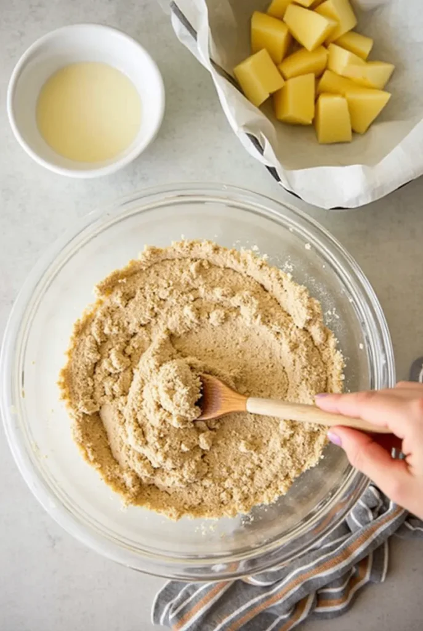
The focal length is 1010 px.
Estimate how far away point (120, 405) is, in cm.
63.8
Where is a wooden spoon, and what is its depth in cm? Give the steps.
Pixel: (286, 410)
Edge pixels: (202, 395), (390, 431)
Apparent span = sqrt((390 - 202)^2 + (431 - 395)^2) = 191 px
Physical span ≈ 11.5 cm
Distance = focal length * physical span / apparent span = 1010 * 11.5 / 191 = 60.8 cm
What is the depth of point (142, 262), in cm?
65.5
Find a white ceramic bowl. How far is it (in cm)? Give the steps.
Pixel: (74, 53)
Edge pixels: (9, 116), (156, 66)
Apparent span = sqrt((156 - 9)^2 + (116 - 66)^2) = 155 px
Physical span ≈ 10.0 cm
Distance = focal length * physical span / apparent span = 1010 * 10.0 / 155 = 65.2 cm
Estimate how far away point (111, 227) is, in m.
0.675
